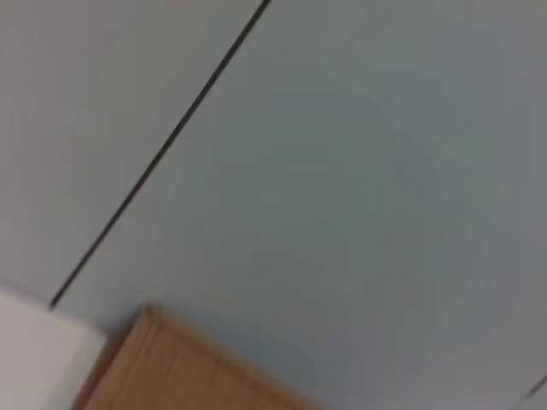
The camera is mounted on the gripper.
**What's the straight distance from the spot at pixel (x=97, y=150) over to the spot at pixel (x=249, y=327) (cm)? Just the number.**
15.9

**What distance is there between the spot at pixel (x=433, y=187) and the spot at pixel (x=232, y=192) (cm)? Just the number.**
12.9

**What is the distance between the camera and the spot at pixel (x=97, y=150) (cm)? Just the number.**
31.4

